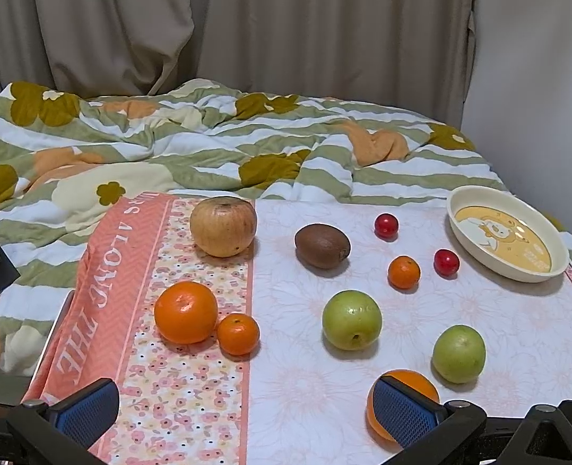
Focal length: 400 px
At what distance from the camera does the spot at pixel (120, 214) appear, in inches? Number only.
18.9
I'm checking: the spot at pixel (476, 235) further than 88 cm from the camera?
no
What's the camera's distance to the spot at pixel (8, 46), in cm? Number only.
117.3
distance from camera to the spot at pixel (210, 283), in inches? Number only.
16.0
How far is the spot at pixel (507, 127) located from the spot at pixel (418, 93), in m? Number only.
0.490
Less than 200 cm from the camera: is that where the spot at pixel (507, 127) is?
yes
